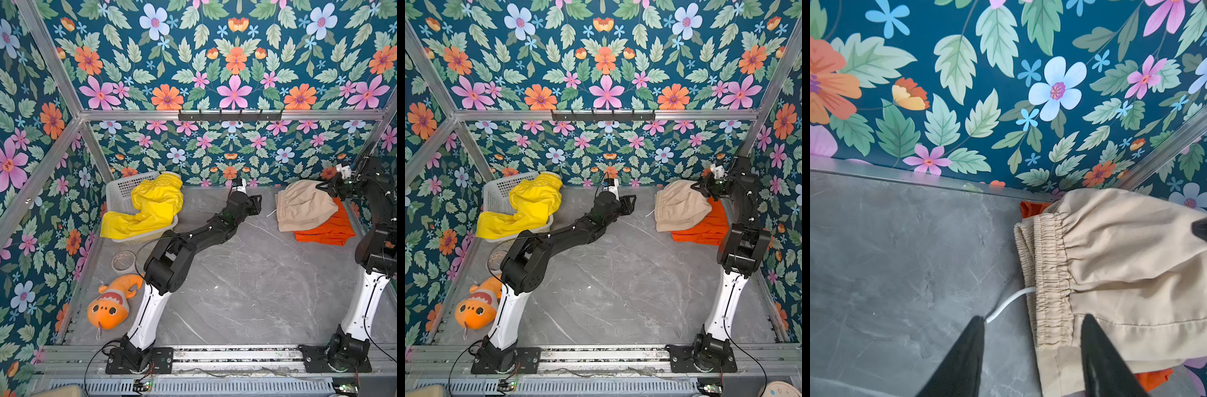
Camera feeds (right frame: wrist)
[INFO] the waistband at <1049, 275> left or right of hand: right
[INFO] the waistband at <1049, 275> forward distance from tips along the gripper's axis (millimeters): 138
